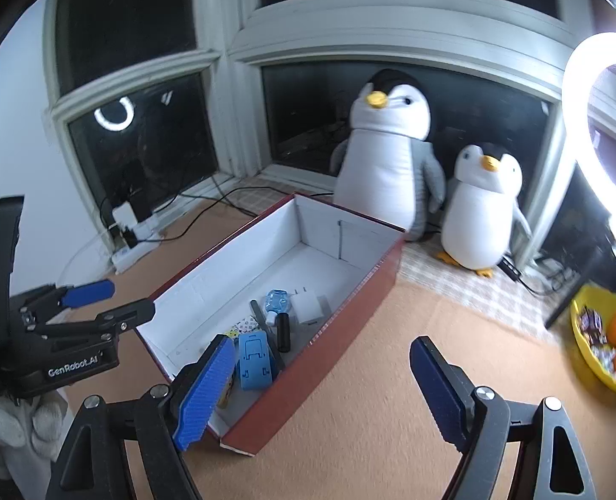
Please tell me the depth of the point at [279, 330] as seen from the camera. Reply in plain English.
Close to 13 inches.

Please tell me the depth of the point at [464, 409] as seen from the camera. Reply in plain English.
It's roughly 2 inches from the lens.

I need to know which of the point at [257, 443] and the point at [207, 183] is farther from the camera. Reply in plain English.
I'd go with the point at [207, 183].

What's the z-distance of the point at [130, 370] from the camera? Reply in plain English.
Approximately 12 inches.

